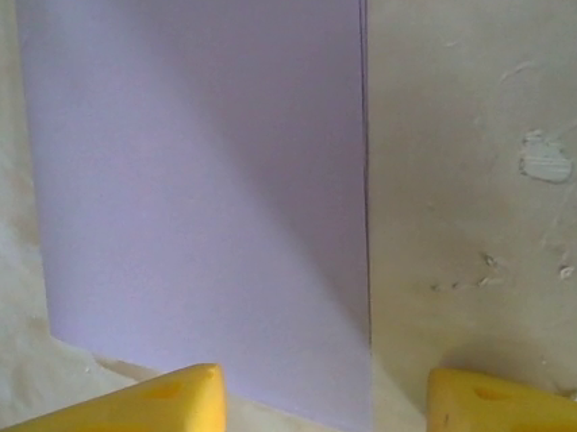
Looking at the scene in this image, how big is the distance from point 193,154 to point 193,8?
1.15 inches

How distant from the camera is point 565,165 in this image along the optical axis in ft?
0.235

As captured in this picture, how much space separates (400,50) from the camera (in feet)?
0.268

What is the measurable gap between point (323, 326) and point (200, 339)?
3.6cm

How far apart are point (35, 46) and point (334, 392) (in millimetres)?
112

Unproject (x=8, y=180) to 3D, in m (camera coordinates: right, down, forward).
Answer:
(-0.081, -0.011, 0.160)

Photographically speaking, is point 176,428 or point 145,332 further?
point 145,332

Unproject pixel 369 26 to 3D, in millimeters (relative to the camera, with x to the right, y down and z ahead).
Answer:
(13, -31, 84)

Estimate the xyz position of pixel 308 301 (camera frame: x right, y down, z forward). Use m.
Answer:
(0.004, 0.017, 0.104)

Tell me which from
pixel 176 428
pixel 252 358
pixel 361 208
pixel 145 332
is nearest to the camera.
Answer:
pixel 176 428

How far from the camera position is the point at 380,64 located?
3.32 inches

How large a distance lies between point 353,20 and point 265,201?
0.125 ft

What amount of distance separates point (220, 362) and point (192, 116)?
0.181ft

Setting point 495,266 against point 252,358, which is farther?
point 252,358

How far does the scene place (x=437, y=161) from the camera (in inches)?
3.25

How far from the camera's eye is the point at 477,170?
79mm

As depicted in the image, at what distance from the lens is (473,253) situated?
82mm

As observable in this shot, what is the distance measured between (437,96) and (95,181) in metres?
0.091

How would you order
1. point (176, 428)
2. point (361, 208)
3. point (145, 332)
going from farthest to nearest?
1. point (145, 332)
2. point (361, 208)
3. point (176, 428)

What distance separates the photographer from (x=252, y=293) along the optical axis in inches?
4.43

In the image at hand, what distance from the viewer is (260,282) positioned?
111 millimetres

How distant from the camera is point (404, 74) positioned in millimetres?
82

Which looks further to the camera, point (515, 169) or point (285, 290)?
point (285, 290)
